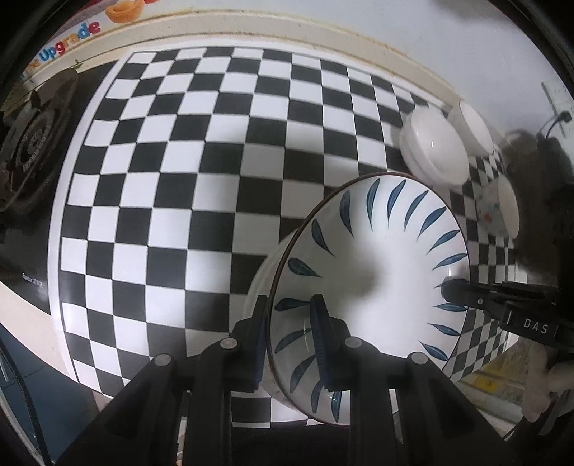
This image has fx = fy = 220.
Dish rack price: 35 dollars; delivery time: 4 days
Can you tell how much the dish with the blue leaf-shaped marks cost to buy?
No, I can't tell its price from the photo.
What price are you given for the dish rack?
35 dollars
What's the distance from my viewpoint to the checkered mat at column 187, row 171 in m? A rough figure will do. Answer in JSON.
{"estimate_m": 0.20}
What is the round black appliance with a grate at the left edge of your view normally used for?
Heating or cooking food
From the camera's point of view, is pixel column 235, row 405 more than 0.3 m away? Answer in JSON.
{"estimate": false}
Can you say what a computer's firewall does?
It monitors network traffic and blocks connections that aren't allowed.
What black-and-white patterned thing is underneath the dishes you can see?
A checkered cloth or mat
